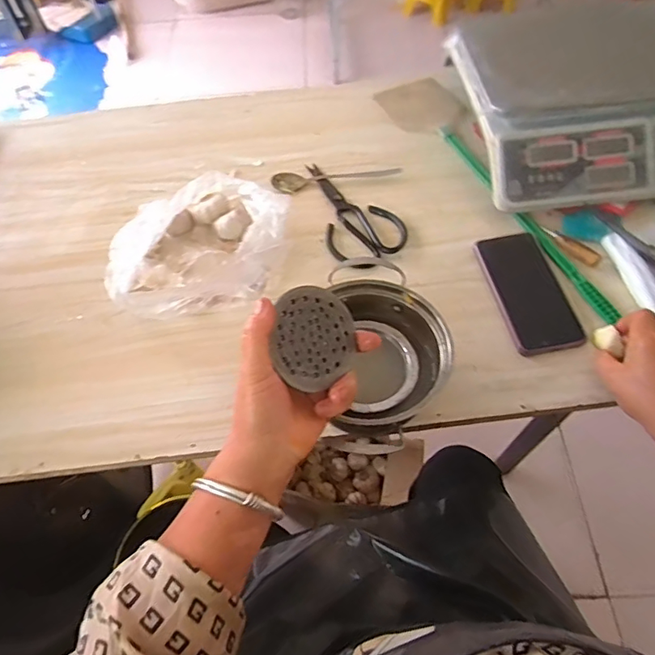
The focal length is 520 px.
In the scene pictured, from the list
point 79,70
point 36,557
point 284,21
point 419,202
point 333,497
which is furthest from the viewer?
point 284,21

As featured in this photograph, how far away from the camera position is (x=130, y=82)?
6.678ft

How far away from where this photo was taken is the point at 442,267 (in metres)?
0.642

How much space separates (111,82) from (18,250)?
5.569ft

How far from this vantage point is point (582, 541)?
1171mm

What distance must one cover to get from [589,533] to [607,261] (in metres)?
0.820

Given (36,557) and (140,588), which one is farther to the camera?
(36,557)

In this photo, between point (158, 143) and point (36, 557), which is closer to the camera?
point (158, 143)

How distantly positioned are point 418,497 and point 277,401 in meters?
0.397

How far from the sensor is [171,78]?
197.9 cm

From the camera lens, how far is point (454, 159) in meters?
0.750

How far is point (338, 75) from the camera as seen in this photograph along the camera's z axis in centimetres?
203.6

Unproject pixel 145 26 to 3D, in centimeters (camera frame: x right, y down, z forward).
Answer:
(-86.3, -142.6, 242.1)

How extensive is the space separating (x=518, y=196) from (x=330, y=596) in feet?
1.776

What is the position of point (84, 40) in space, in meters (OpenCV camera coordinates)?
(-1.066, -1.257, 2.239)

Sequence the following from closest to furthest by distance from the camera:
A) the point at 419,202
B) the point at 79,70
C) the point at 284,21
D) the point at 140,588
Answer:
1. the point at 140,588
2. the point at 419,202
3. the point at 79,70
4. the point at 284,21

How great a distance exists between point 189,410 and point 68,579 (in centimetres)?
57.9

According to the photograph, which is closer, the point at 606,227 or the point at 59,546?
the point at 606,227

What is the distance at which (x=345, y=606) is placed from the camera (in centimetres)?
61.2

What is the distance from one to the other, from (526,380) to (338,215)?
31.4 centimetres

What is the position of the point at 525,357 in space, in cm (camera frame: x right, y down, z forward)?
(21.9, 3.3, 57.4)

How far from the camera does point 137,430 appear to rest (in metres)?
0.550

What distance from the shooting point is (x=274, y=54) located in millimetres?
2206
